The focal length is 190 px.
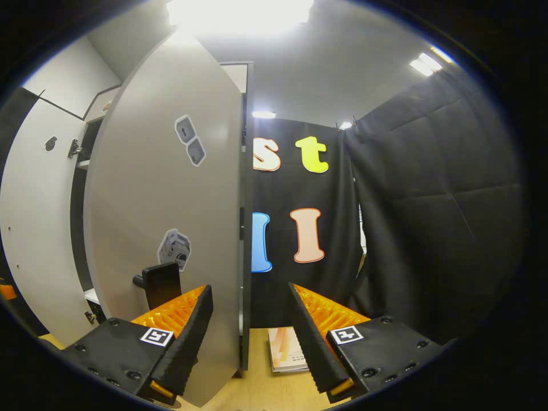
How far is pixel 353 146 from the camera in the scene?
3.402 feet

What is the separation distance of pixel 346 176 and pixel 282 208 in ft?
1.597

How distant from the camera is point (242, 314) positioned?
282mm

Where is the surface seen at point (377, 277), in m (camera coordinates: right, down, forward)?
(0.528, 0.393, 0.726)

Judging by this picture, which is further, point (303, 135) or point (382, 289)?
point (303, 135)

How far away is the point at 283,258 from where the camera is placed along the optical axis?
835 mm

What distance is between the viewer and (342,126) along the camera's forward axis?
3.964ft

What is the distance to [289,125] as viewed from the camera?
1065mm

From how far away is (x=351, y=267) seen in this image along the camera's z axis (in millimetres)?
907

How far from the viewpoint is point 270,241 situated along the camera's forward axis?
0.834 meters

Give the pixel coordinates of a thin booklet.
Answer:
[287,349]

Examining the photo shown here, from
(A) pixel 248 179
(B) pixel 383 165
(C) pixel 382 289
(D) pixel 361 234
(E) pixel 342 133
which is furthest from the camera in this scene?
(E) pixel 342 133

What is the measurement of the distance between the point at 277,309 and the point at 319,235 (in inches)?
19.11

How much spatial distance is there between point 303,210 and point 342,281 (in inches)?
20.01

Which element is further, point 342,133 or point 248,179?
point 342,133

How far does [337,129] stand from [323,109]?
277 mm

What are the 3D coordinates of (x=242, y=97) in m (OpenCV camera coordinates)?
(-0.056, -0.256, 0.311)

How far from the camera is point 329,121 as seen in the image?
123.1cm
